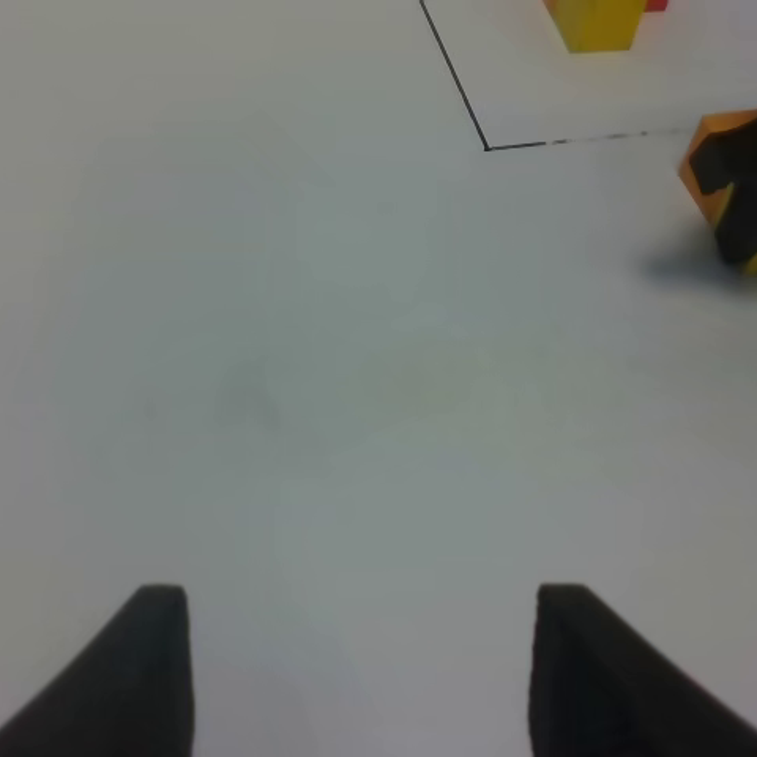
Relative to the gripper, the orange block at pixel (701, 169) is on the right.
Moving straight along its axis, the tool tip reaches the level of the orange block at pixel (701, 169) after 14.4in.
